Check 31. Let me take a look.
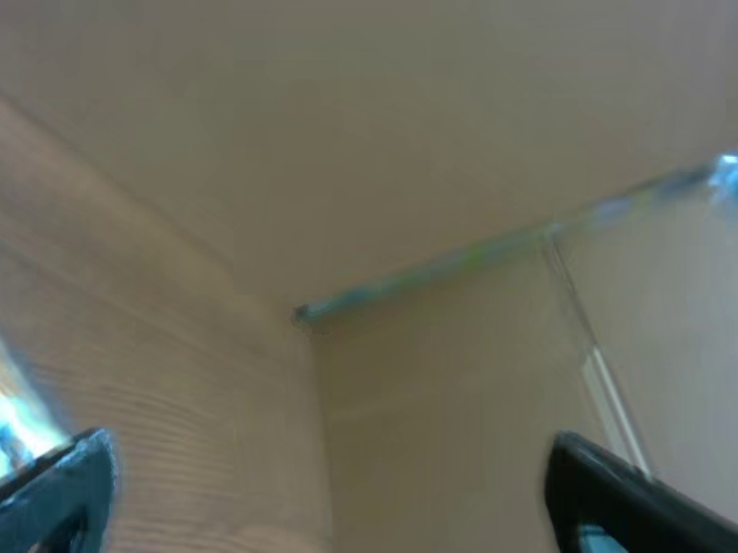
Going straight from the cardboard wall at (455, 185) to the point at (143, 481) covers 52.5 cm.
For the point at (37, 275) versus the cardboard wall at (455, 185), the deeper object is the cardboard wall at (455, 185).
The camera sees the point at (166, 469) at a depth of 50.1 cm.
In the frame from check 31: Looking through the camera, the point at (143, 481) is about 46.7 cm away.
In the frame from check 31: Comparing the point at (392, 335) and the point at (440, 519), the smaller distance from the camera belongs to the point at (440, 519).
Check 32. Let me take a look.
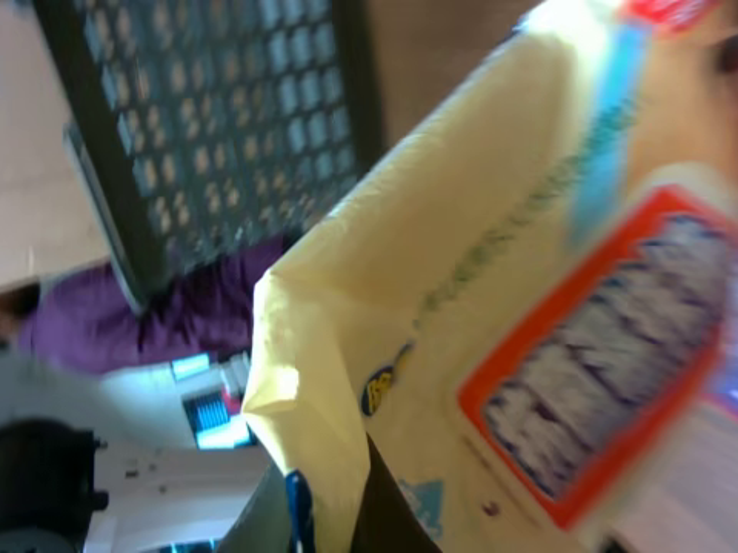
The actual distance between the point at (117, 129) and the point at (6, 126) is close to 31.7 cm.
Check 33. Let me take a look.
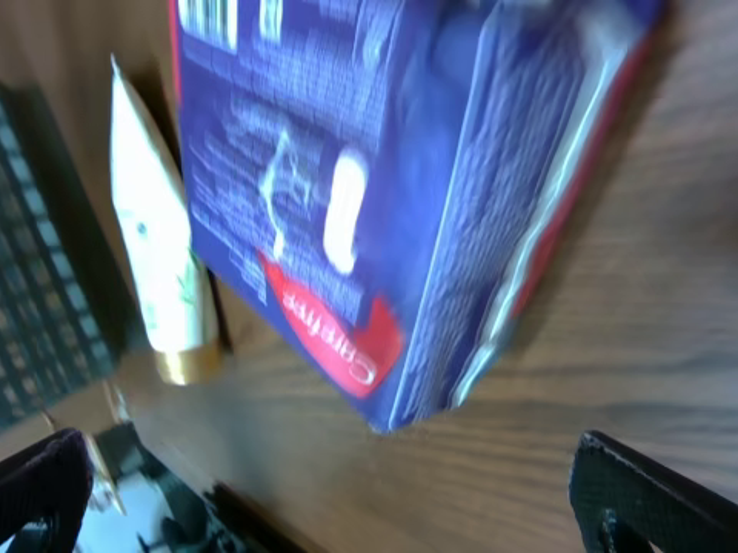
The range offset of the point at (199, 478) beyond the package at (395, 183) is 47.7 cm.
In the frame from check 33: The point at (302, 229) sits 13.4 cm from the camera.
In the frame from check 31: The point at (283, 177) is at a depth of 63.1 cm.
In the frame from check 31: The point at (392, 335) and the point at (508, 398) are 22.0 cm apart.
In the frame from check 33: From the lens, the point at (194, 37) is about 14.3 cm away.
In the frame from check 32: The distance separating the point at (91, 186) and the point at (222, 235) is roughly 12.0 cm.
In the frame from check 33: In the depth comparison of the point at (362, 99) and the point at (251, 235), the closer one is the point at (362, 99).
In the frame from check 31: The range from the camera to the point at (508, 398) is 76.7 cm.
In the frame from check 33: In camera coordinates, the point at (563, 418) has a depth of 16.6 cm.
